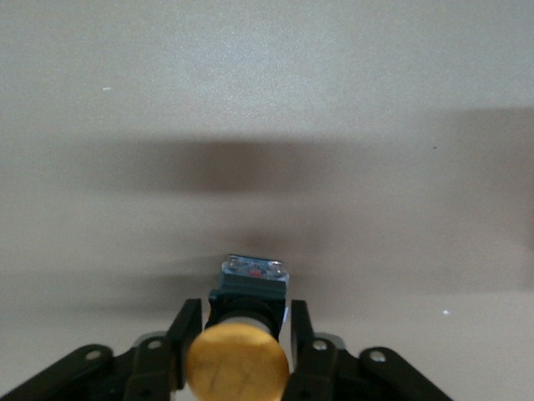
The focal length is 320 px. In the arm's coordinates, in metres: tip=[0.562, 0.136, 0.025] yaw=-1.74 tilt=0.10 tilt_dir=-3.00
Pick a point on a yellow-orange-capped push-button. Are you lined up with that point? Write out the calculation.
Yellow-orange-capped push-button: pixel (239, 360)
Going straight down, the gripper lands at: (248, 291)
Offset right in the picture ≈ -0.002 m
Offset up in the picture ≈ 0.015 m, ignoring height (the point only appears below the landing spot because of the viewpoint)
Picture right, in the arm's axes = (cos(yaw), sin(yaw)) = (cos(-1.74), sin(-1.74)) = (-0.168, -0.986)
Picture up, in the arm's axes = (-sin(yaw), cos(yaw)) = (0.986, -0.168)
Move = offset right · picture right + offset up · picture up = -0.002 · (-0.168, -0.986) + 0.015 · (0.986, -0.168) = (0.015, -0.001) m
Goal = tip + move = (0.562, 0.136) + (0.015, -0.001) = (0.577, 0.135) m
Length of the move = √(0.015² + (-0.001)²) = 0.015 m
Lined up (within 0.02 m)? 0.015 < 0.02, so yes
